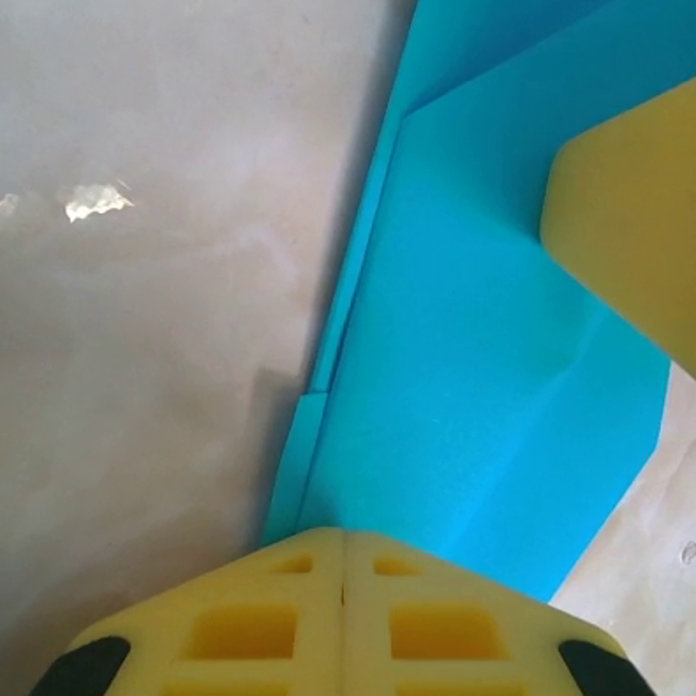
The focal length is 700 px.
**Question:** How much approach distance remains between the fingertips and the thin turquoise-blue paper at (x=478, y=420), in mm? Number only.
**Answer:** 21

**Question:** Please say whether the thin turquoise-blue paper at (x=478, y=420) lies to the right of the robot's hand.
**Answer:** yes

